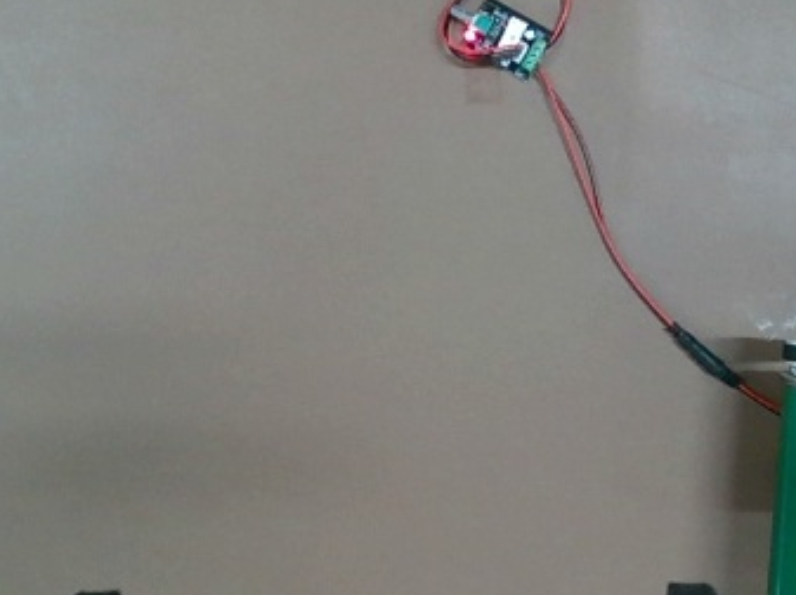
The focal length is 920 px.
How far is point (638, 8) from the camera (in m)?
0.588
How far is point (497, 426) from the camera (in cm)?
60.8
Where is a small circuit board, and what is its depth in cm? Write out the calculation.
Location: (516, 41)
Opposite edges: (470, 16), (541, 58)
Span in the image = sqrt((541 - 470)^2 + (58 - 16)^2) = 82 px
True span: about 5.2 cm
Depth = focal length * true span / span in the image = 920 * 5.2 / 82 = 58.3 cm
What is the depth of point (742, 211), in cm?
59.9
